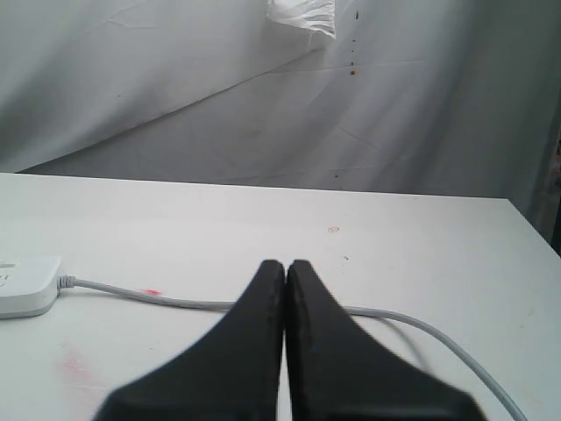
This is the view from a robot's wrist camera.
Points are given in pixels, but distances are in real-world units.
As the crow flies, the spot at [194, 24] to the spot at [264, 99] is 21.8 cm.
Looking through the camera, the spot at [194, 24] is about 92.7 cm away.
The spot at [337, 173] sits 108.4 cm from the camera.
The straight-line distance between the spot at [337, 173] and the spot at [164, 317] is 72.4 cm.
